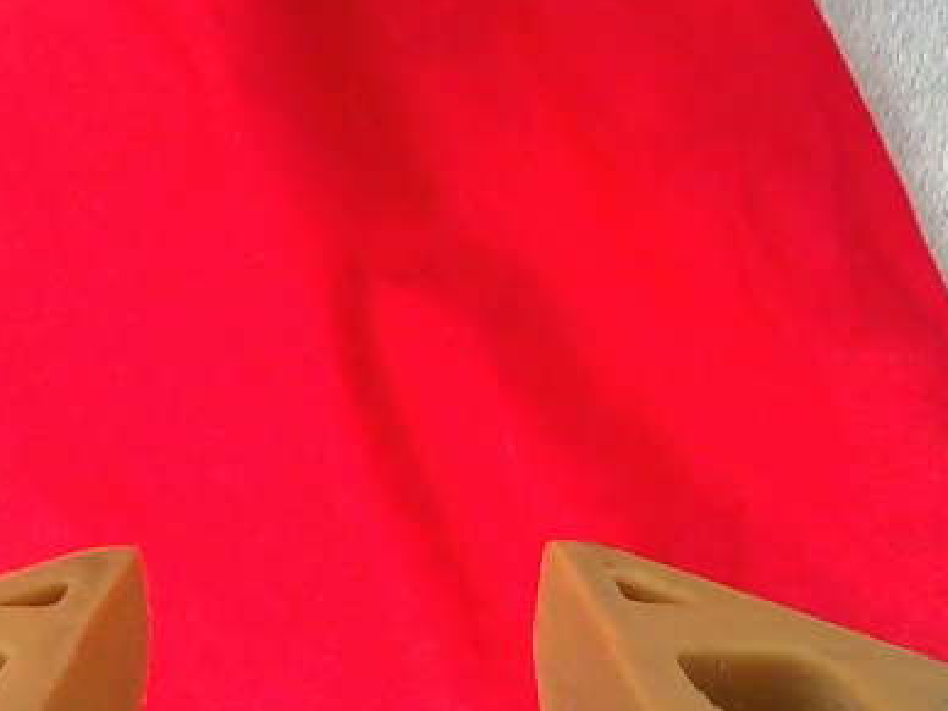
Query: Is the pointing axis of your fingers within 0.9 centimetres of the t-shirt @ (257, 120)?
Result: No
